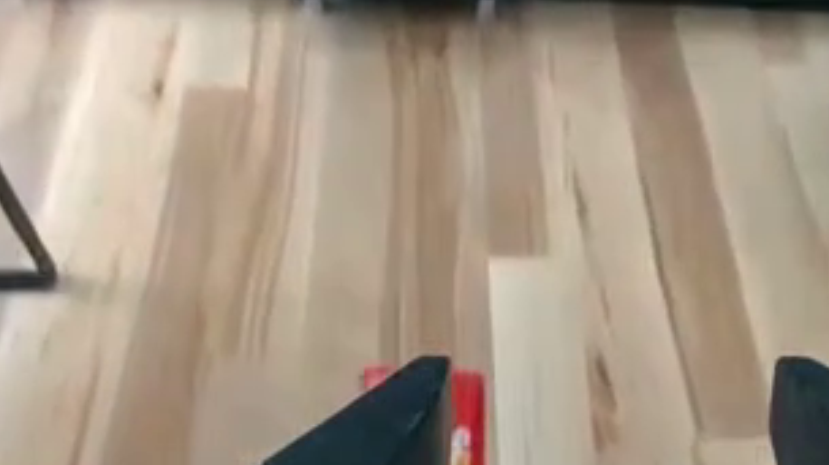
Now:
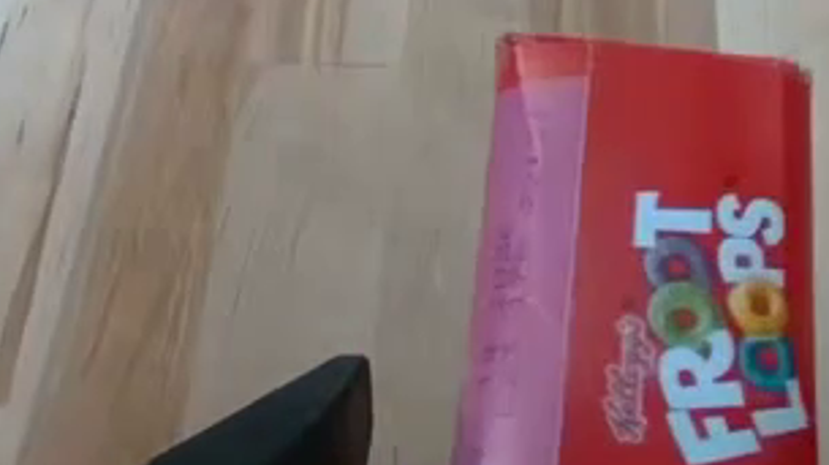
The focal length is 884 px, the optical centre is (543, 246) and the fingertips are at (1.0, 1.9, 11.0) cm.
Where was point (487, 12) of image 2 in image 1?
[355, 319]
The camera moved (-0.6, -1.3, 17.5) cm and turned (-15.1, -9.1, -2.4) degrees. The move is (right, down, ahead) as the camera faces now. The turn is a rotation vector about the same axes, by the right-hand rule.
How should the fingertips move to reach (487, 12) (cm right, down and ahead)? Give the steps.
In image 1: (355, 319)
Lens distortion: small
With the camera's turn undone = (355, 319) rotated by (15.1, 9.1, 2.4) degrees = (499, 80)
Disparity in y = 80 - 12 = 68 px
Pixels from centre = 80 - 246 = -166 px
Depth = (focal length * move down - pixels from centre * move ahead) / disparity = (884 * (-1.3) - (-166) * 17.5) / 68 = (-1149.2 - (-2905)) / 68 = 1755.8 / 68 = 25.8 cm
Right of the camera = (x - centre x) * depth / focal length = (487 - 543) * 25.8 / 884 = -1.6 cm
Down from the camera = (y - centre y) * depth / focal length = (12 - 246) * 25.8 / 884 = -6.8 cm
From the fingertips = (right, down, depth) - fingertips = (-1.6, -6.8, 25.8) - (1.0, 1.9, 11.0) = (-2.6, -8.7, 14.8) cm
Is that point where the fingertips would close? no
